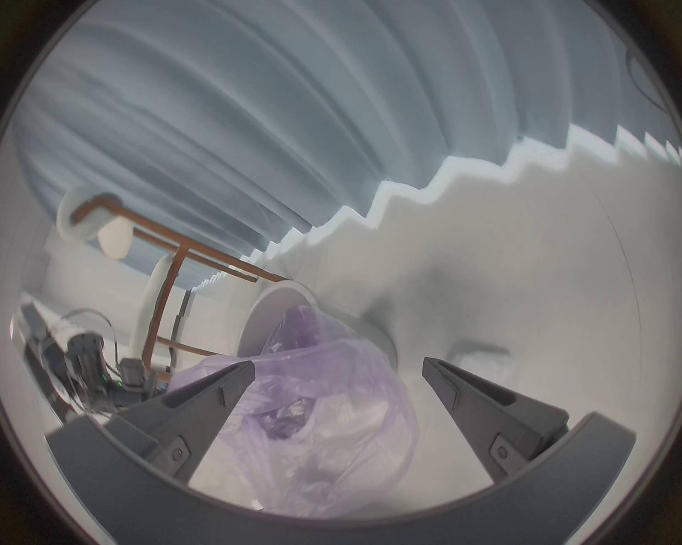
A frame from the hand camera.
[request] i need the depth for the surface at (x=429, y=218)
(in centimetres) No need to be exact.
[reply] The depth is 40 cm.
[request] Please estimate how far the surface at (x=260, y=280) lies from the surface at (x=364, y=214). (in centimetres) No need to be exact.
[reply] approx 60 cm
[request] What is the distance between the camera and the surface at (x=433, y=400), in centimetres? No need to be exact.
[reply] The camera is 26 cm from the surface at (x=433, y=400).
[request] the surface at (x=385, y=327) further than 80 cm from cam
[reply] no
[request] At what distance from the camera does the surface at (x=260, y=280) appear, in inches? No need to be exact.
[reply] 33 in or so.
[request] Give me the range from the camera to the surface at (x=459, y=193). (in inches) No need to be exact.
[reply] The surface at (x=459, y=193) sits about 14 in away.
